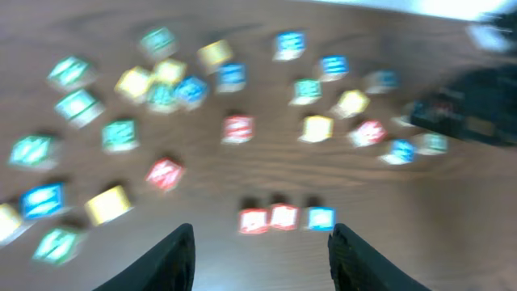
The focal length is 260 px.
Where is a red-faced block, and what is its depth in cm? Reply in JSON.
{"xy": [166, 173], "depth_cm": 32.9}
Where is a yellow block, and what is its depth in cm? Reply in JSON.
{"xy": [170, 69], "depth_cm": 36.1}
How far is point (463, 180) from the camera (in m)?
0.48
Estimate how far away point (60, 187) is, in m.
0.30
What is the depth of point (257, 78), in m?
0.43
